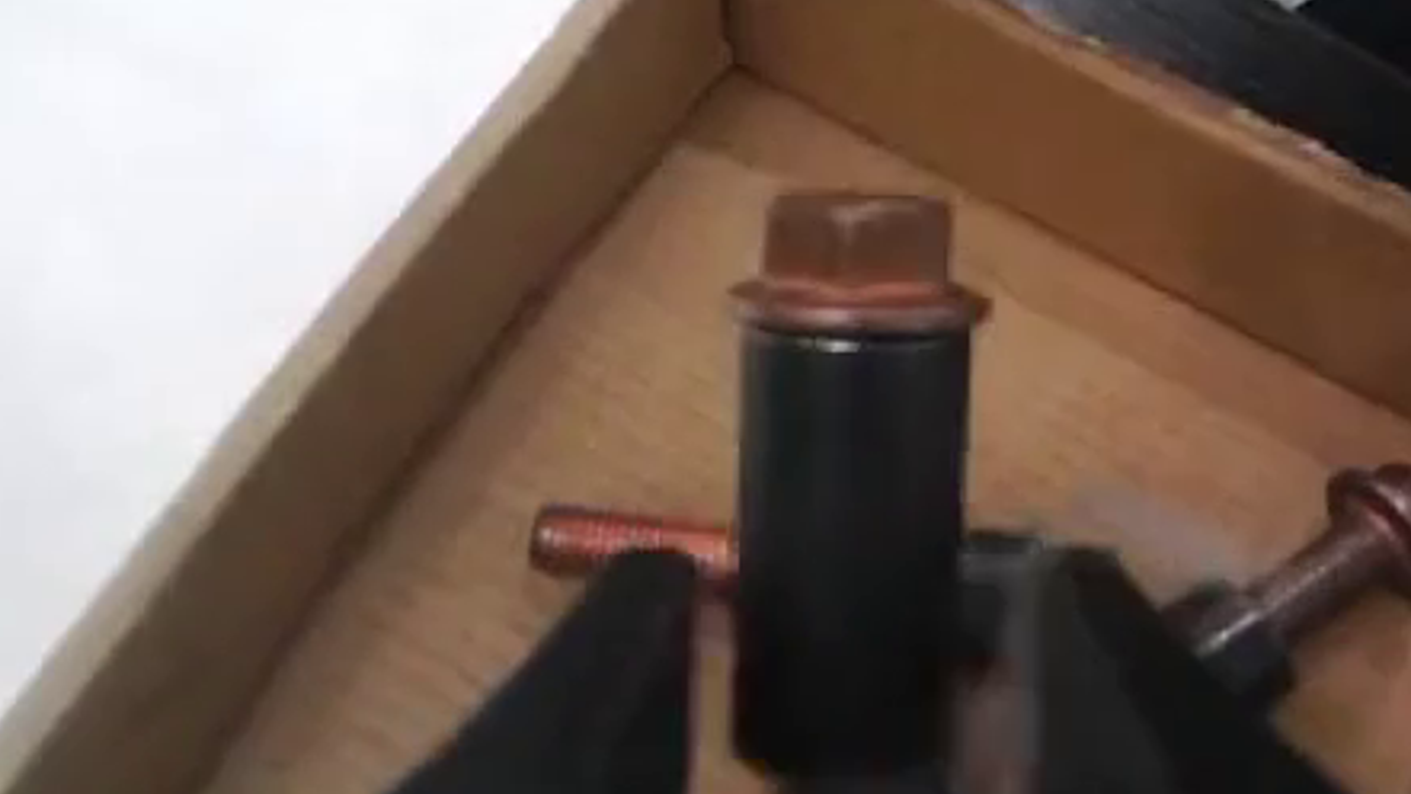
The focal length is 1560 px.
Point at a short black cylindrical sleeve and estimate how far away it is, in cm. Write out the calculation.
Pixel: (852, 533)
Endpoints: (842, 775), (857, 336)
Apparent size = sqrt((857 - 842)**2 + (775 - 336)**2) = 439 px
Physical size ~ 3.0 cm
Depth = focal length * physical size / apparent size = 1560 * 3.0 / 439 = 10.7 cm
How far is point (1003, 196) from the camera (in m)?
0.24
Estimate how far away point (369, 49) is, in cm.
25.4
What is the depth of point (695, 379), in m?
0.23
